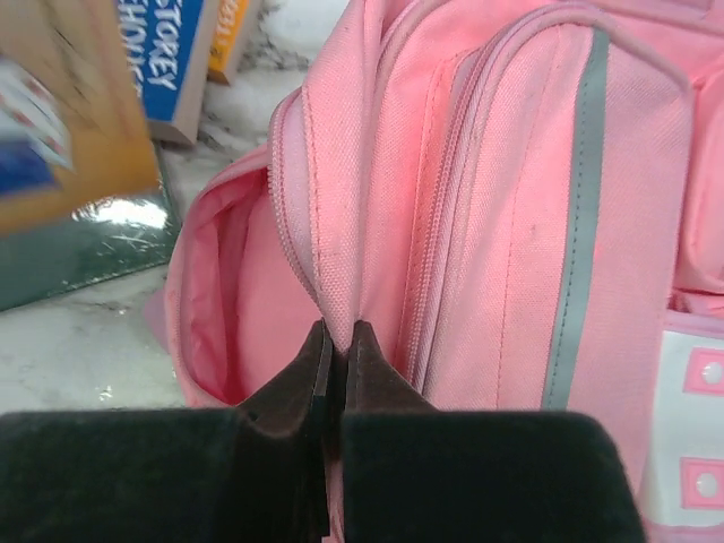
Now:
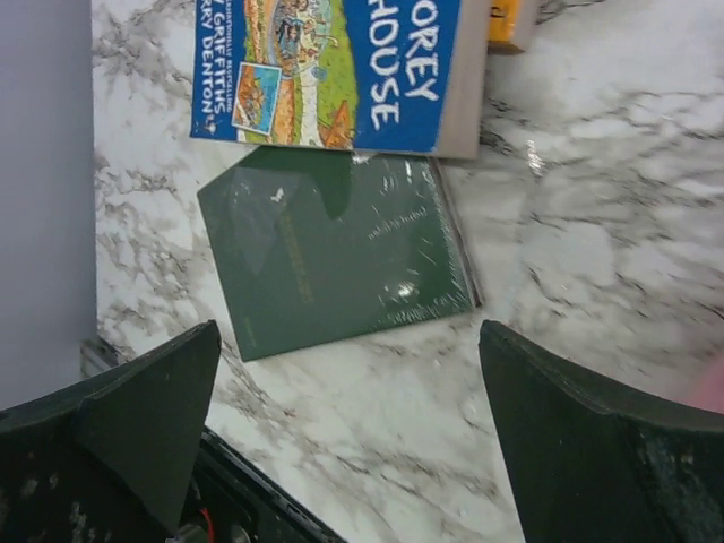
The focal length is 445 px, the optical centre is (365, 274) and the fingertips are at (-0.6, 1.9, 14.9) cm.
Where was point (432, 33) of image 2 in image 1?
[173, 46]
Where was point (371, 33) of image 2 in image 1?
[120, 30]
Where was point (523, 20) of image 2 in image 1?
[230, 64]
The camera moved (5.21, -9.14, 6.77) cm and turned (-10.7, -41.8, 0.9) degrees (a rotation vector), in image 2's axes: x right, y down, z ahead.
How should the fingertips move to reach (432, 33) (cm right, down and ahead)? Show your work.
Match in image 1: (173, 46)
Lens distortion: small
With the camera's turn undone = (173, 46) rotated by (10.7, 41.8, -0.9) degrees = (508, -61)
Disparity in y = -61 - 33 = -94 px
Pixels from centre = -61 - 274 = -335 px
Depth = (focal length * move down - pixels from centre * move ahead) / disparity = (445 * (-9.14) - (-335) * 6.77) / (-94) = (-4067.3 - (-2267.95)) / (-94) = -1799.35 / (-94) = 19.1 cm
Right of the camera ≈ 2.9 cm
Down from the camera ≈ -10.5 cm
Offset = (right, down, depth) - fingertips = (2.9, -10.5, 19.1) - (-0.6, 1.9, 14.9) = (3.5, -12.4, 4.2) cm
Between the fingers? no
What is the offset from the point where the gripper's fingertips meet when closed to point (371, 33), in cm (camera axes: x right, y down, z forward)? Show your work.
Match in image 1: (120, 30)
Lens distortion: small
With the camera's turn undone = (120, 30) rotated by (10.7, 41.8, -0.9) degrees = (457, -55)
Disparity in y = -55 - 33 = -88 px
Pixels from centre = -55 - 274 = -329 px
Depth = (focal length * move down - pixels from centre * move ahead) / disparity = (445 * (-9.14) - (-329) * 6.77) / (-88) = (-4067.3 - (-2227.33)) / (-88) = -1839.97 / (-88) = 20.9 cm
Right of the camera ≈ 0.3 cm
Down from the camera ≈ -11.5 cm
Offset = (right, down, depth) - fingertips = (0.3, -11.5, 20.9) - (-0.6, 1.9, 14.9) = (0.9, -13.4, 6.0) cm
Between the fingers? no
